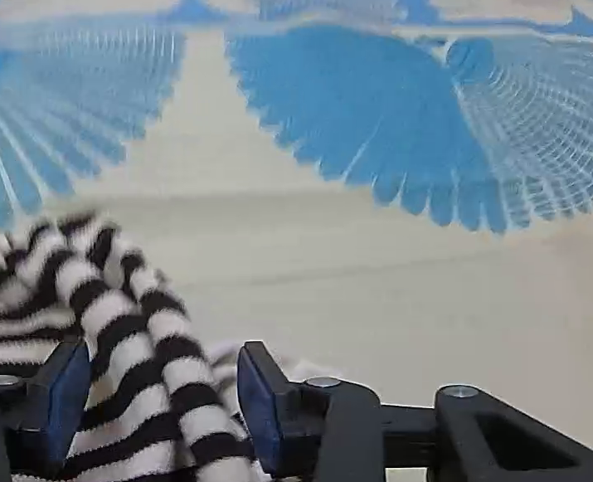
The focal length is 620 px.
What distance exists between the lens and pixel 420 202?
0.288 metres

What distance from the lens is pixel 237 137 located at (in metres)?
0.298

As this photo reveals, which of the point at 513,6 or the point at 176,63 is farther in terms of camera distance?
the point at 513,6

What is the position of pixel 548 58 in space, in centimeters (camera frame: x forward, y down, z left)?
(37.5, -11.5, -17.1)

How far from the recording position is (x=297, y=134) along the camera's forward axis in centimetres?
30.3

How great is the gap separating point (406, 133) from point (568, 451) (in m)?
0.252

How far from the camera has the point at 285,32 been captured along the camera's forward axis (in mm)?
351

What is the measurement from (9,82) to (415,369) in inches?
9.90

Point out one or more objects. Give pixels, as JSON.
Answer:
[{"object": "striped garment", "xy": [136, 340]}]

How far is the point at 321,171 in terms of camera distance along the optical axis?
0.291m

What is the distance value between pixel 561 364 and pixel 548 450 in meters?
0.188

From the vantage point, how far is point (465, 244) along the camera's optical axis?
0.913 feet

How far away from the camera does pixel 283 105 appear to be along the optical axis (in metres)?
0.314

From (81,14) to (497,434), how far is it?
0.344m

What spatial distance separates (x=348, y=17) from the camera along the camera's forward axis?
368mm

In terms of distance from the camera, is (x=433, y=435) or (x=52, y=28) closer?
(x=433, y=435)

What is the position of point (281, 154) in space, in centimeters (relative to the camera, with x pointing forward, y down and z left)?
(29.4, -4.1, 0.7)
